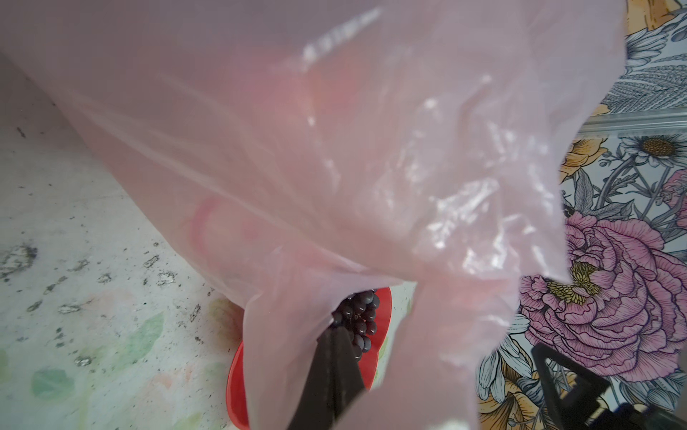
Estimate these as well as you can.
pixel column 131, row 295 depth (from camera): 16.1 cm
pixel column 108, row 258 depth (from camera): 15.0 cm
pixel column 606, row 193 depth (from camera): 58.4 cm
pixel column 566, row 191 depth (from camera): 62.7 cm
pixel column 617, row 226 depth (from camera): 55.9 cm
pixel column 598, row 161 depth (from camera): 60.6 cm
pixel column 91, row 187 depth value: 14.2 cm
